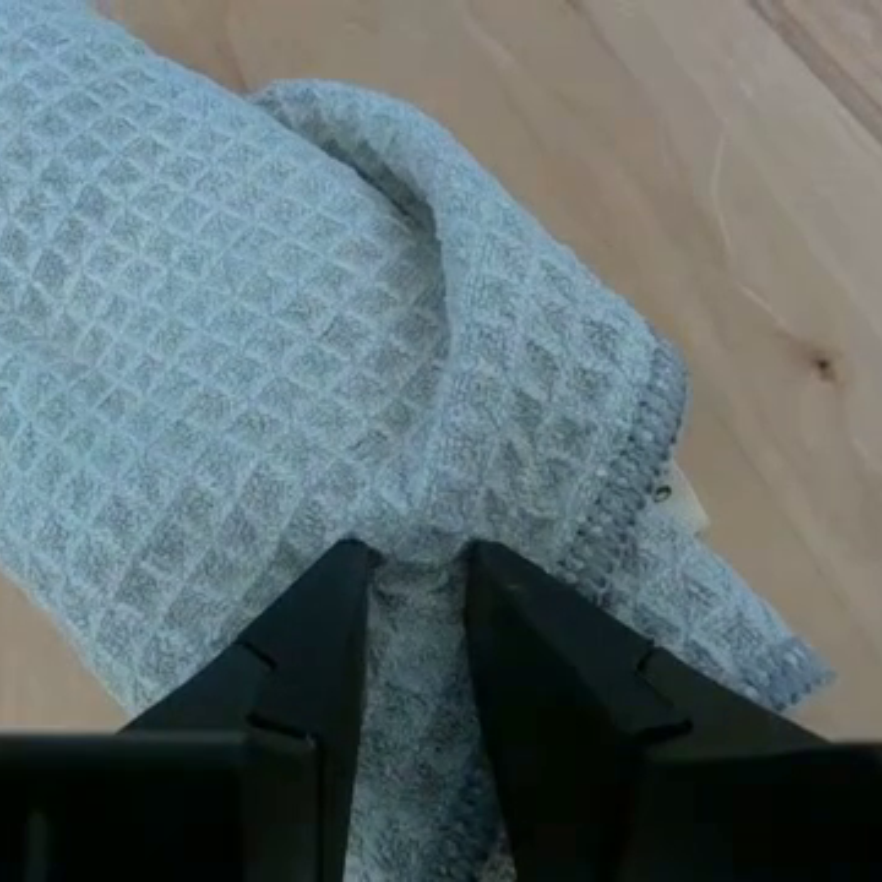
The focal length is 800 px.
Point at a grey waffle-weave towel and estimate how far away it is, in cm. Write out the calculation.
Pixel: (211, 329)
Opposite edges: (39, 603), (501, 187)
Size in the image = sqrt((501 - 39)^2 + (603 - 187)^2) = 622 px
Real size ≈ 9.6 cm
Depth = focal length * real size / size in the image = 800 * 9.6 / 622 = 12.3 cm
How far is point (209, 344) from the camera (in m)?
0.124
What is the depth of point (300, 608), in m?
0.081
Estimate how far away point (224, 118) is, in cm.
14.4
